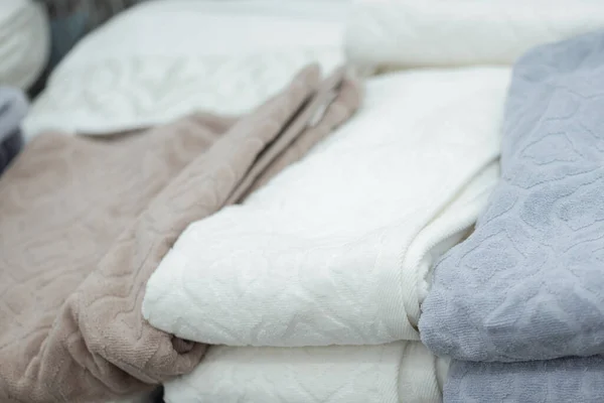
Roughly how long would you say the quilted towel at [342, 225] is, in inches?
~15.0 in
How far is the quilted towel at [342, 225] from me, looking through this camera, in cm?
~112.7 cm
